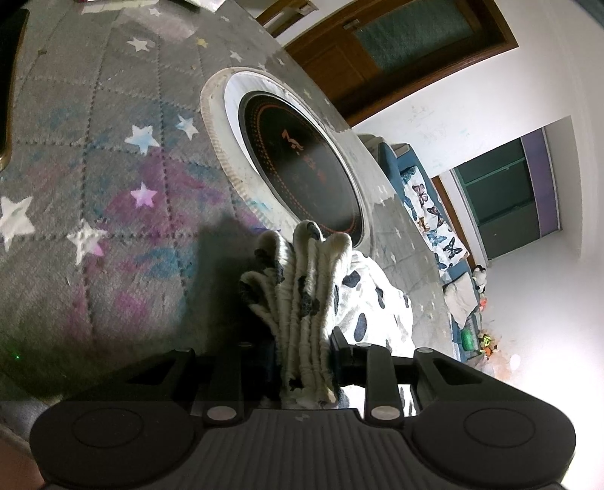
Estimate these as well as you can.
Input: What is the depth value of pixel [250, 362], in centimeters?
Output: From the lens, pixel [250, 362] is about 9.5 centimeters away.
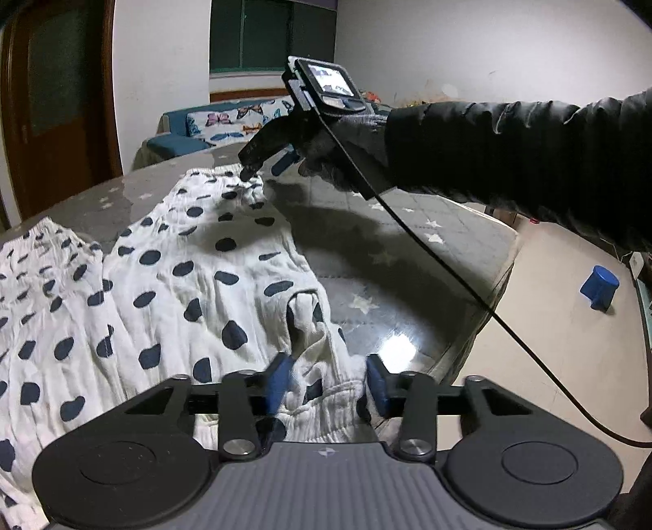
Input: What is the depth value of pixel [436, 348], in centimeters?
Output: From the lens, pixel [436, 348] is about 19.7 centimeters away.
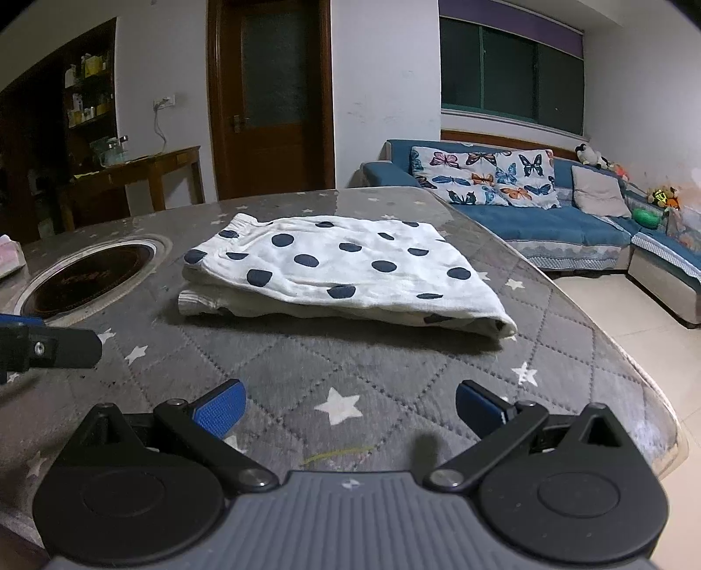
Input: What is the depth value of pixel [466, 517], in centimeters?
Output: From the lens, pixel [466, 517] is about 4.3 centimeters away.
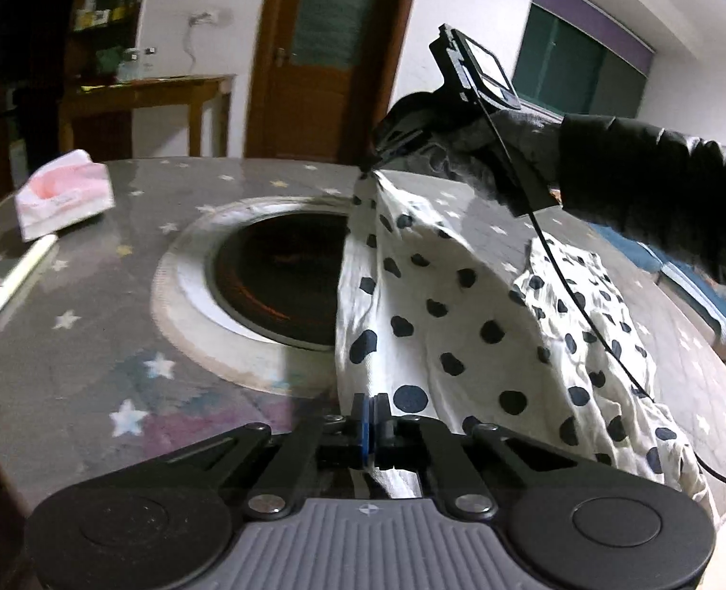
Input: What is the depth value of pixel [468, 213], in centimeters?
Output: From the lens, pixel [468, 213] is about 52.8 centimeters away.
